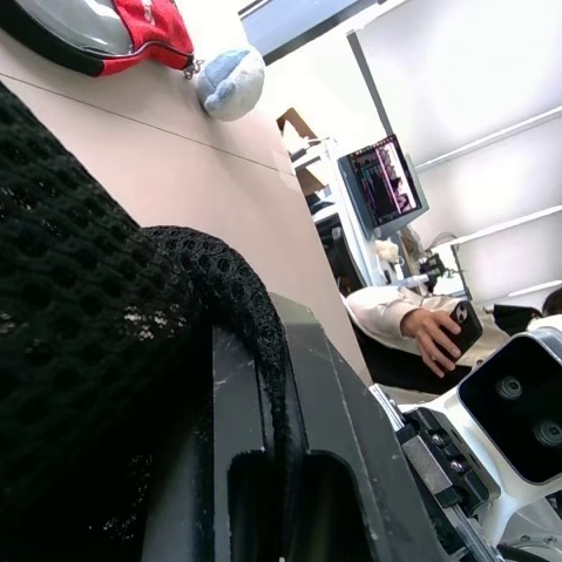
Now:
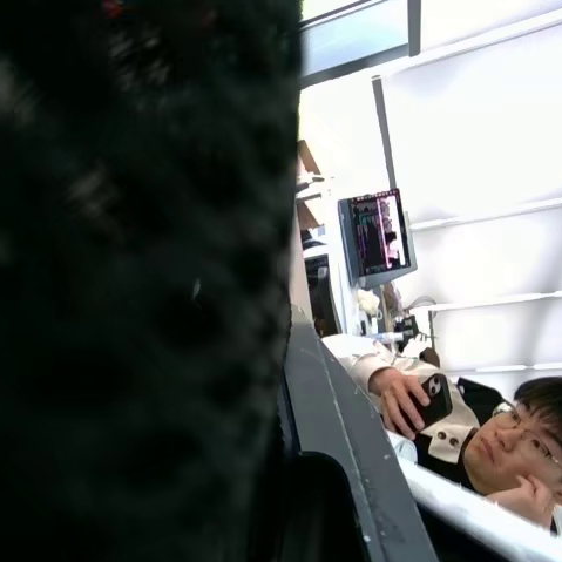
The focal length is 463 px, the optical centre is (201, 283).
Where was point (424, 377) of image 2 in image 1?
[451, 309]
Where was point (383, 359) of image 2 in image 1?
[410, 303]
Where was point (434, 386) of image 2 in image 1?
[461, 313]
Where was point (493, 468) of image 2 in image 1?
hidden
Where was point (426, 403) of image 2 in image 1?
[457, 331]
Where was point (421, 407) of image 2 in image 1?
[454, 336]
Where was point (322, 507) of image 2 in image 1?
on the gripper
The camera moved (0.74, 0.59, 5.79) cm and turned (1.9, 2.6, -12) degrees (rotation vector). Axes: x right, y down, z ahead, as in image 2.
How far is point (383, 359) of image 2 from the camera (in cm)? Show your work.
In image 1: (410, 303)
Lens distortion: small
Without the rotation = (410, 303) rotated by (-1.9, -2.6, 12) degrees = (376, 358)
Disparity in x = 376 − 383 = -7 px, too small to triangulate
Depth ≈ 98.3 cm
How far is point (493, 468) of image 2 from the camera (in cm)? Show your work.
In image 1: hidden, so can't triangulate
Depth ≈ 84.8 cm
